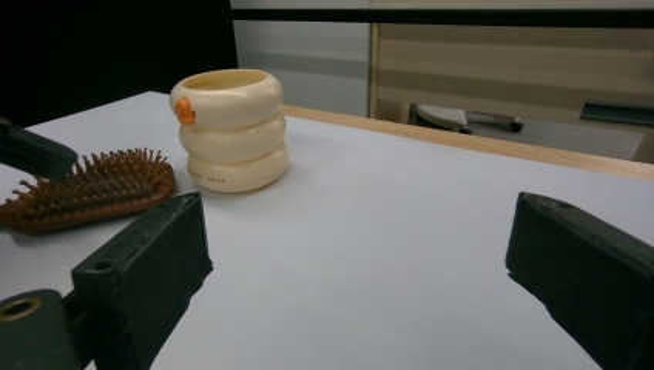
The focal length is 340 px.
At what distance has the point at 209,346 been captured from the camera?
18.5 centimetres

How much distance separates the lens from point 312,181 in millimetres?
339

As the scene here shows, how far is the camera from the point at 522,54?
3.916ft

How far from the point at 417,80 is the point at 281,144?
1.237 metres

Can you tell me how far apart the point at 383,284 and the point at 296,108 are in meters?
0.433

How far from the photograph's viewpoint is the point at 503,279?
0.218 m

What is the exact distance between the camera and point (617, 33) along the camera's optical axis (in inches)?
41.05

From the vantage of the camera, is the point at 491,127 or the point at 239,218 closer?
the point at 239,218

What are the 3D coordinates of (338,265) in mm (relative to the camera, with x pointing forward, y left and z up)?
(234, -9, -57)

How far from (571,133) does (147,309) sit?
6.464ft

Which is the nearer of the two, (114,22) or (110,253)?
(110,253)

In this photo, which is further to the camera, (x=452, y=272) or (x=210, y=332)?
(x=452, y=272)

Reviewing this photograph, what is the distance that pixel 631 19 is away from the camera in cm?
78.4

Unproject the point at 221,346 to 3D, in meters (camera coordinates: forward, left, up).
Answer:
(0.185, 0.058, -0.089)

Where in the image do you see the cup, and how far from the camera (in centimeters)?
[230, 130], 28.8 centimeters

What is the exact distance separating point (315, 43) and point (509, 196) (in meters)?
1.396

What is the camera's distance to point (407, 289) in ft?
0.703

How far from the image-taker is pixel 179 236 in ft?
0.252
